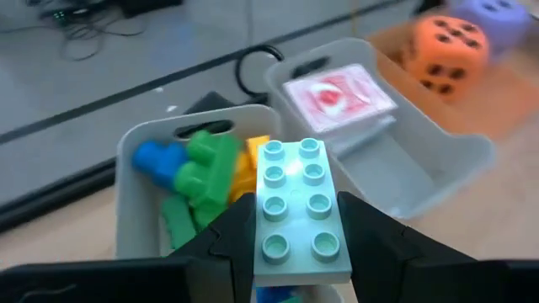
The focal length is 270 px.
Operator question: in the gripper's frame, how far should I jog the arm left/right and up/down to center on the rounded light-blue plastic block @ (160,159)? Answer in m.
0.104 m to the left, 0.027 m down.
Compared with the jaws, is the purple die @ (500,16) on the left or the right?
Right.
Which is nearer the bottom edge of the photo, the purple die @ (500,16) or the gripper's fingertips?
The gripper's fingertips.
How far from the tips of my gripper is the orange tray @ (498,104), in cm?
Around 42.1 cm.
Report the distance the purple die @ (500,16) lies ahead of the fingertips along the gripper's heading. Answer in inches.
Around 12.1 in.
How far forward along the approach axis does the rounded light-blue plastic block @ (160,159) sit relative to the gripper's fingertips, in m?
Around 0.117 m.
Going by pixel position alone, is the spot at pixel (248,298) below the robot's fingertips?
Yes.
